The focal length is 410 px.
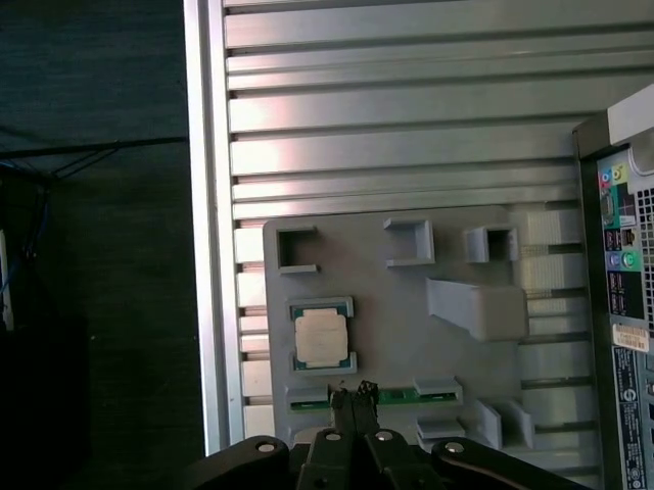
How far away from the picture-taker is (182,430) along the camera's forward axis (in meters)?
1.189

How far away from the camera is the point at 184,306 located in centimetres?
120.1

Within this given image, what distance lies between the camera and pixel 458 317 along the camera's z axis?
0.279 metres

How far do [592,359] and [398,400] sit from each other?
17.3 centimetres

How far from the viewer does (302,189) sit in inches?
14.49

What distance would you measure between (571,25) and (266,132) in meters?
0.296

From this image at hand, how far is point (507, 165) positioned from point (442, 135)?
6.5cm

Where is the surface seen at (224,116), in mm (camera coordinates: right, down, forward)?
(-93, -123, 370)

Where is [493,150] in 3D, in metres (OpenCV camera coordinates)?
(0.151, -0.091, 0.365)

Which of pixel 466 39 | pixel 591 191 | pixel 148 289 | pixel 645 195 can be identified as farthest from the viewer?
pixel 148 289

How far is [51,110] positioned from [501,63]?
1.375 metres

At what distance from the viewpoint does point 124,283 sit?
3.986 feet

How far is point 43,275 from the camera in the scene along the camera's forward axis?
122.7cm

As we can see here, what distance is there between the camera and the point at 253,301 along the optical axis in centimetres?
36.6

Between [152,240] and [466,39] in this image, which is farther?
[152,240]

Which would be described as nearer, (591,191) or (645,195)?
(645,195)

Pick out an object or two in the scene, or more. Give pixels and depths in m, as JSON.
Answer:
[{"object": "slatted tabletop", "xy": [409, 102], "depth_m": 0.368}, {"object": "cpu", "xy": [319, 335], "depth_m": 0.341}, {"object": "grey fixture", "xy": [409, 307], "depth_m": 0.356}]

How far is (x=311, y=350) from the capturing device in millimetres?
340
